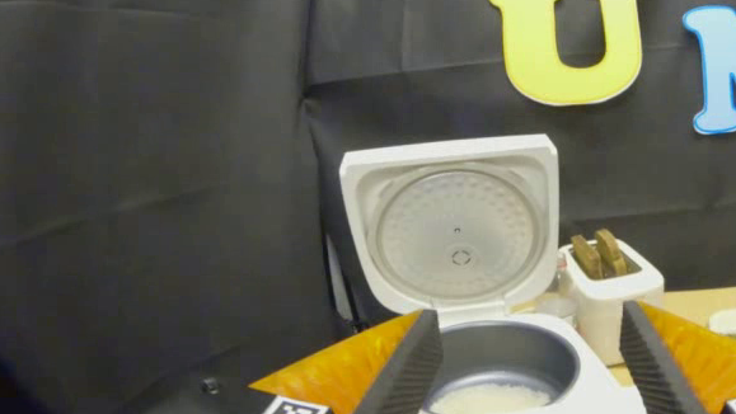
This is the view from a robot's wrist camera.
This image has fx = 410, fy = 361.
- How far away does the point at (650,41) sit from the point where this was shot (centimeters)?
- 62.9 cm
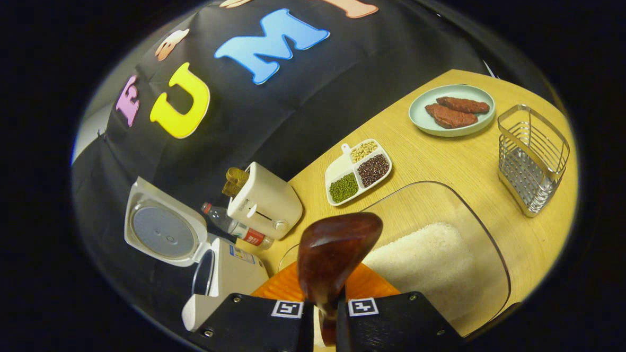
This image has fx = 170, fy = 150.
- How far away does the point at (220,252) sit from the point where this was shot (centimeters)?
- 25.9 cm
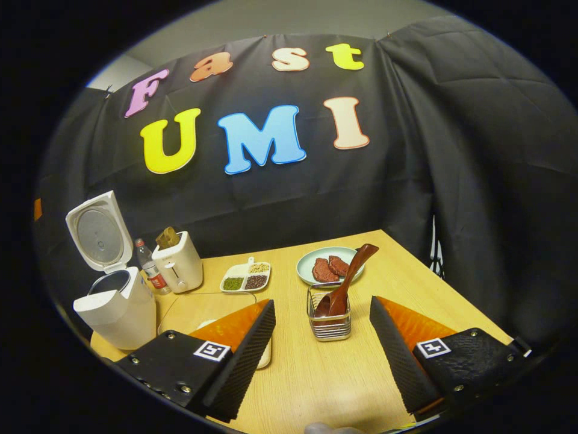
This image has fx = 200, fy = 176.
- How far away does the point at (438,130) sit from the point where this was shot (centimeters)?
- 55.7 cm
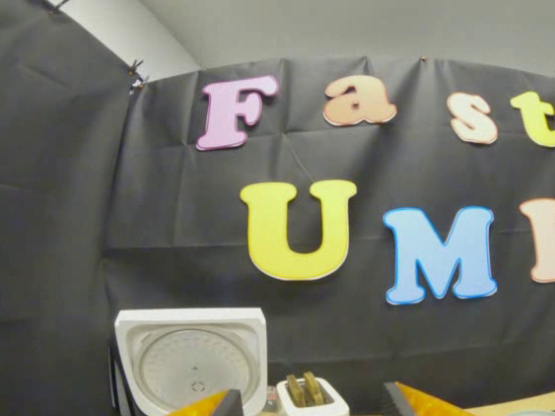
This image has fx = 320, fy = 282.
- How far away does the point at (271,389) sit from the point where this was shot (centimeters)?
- 55.3 cm
